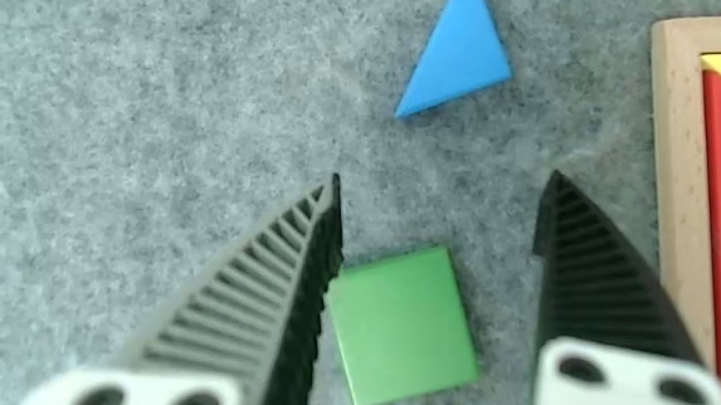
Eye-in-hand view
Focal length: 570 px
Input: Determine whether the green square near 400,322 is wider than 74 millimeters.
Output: no
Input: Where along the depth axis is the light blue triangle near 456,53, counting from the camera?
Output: It's 15.3 centimeters away.
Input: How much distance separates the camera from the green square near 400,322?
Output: Roughly 15.3 centimeters from the viewpoint.
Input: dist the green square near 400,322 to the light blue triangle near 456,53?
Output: I'd say 7.4 centimeters.
